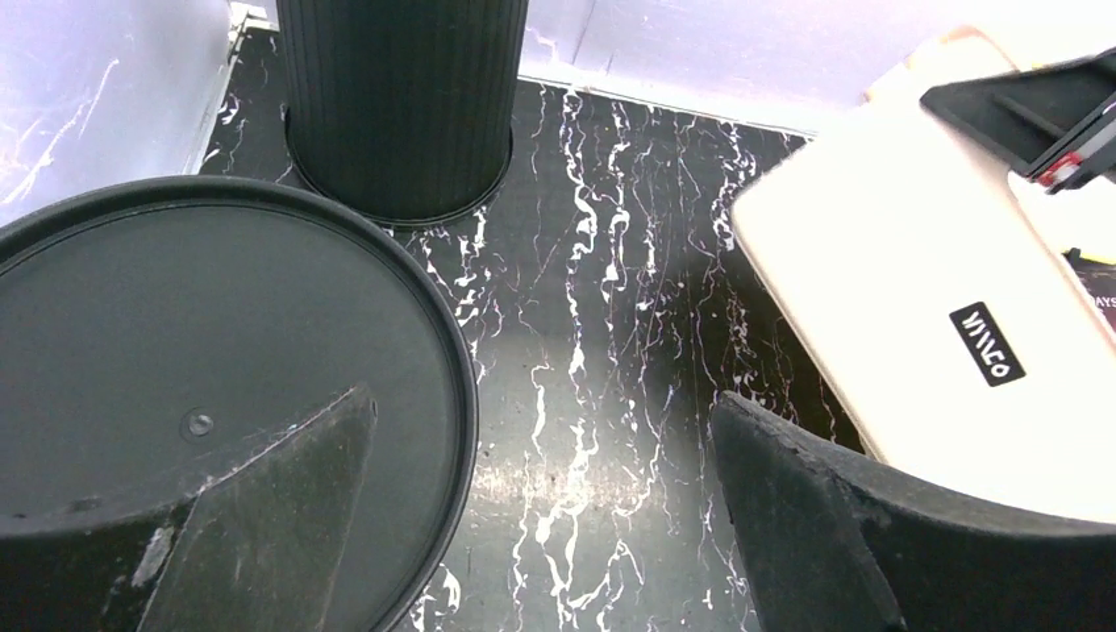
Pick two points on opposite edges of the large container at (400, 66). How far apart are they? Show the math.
Actual size ≈ 20.2 cm
Opposite edges: (287, 113), (509, 113)
Size in pixels = 509 − 287 = 222 px
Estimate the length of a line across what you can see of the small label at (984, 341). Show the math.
Actual size ≈ 5.3 cm
Opposite edges: (965, 308), (1008, 381)
Size in pixels = √((1008 − 965)² + (381 − 308)²) = 85 px
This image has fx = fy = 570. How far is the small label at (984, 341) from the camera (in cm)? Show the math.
Distance from the camera = focal length × actual size ÷ size in pixels = 570 × 5.3 ÷ 85 = 35.5 cm
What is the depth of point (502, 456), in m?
0.508
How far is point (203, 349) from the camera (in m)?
0.248
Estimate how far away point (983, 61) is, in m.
0.346
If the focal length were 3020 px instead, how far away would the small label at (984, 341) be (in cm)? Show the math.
Distance from the camera = focal length × actual size ÷ size in pixels = 3020 × 5.3 ÷ 85 = 188.3 cm
